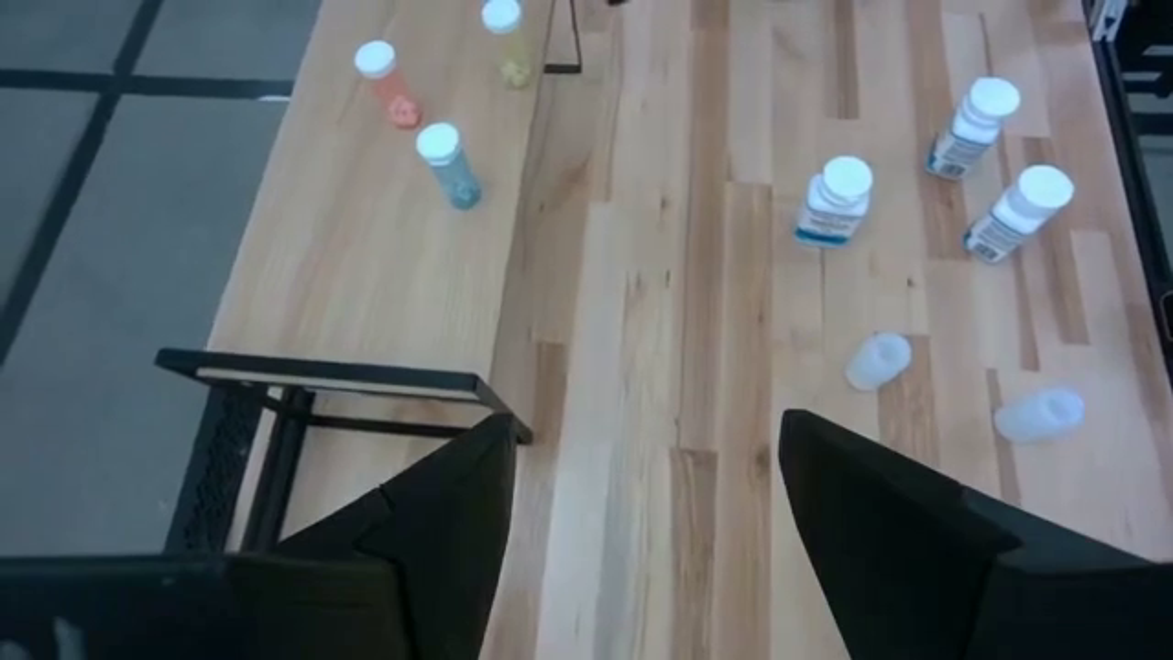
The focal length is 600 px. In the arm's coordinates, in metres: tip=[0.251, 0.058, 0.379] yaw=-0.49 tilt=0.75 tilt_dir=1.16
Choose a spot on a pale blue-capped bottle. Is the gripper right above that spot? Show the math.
Pale blue-capped bottle: at (437, 140)
Spot straight below the gripper: (644, 551)
Gap right in the image ≈ -0.120 m
Gap up in the image ≈ 0.226 m
Image right, in the arm's axes = (cos(yaw), sin(yaw)) = (cos(-0.49), sin(-0.49)) = (0.882, -0.471)
Image up, in the arm's axes = (-sin(yaw), cos(yaw)) = (0.471, 0.882)
Move = gap right × image right + gap up × image up = -0.120 × (0.882, -0.471) + 0.226 × (0.471, 0.882) = (0.001, 0.256) m
Target = tip + move = (0.251, 0.058) + (0.001, 0.256) = (0.252, 0.314) m
Length of the move = √(0.001² + 0.256²) = 0.256 m
Lined up (within 0.02 m)? 0.256 ≥ 0.02, so no
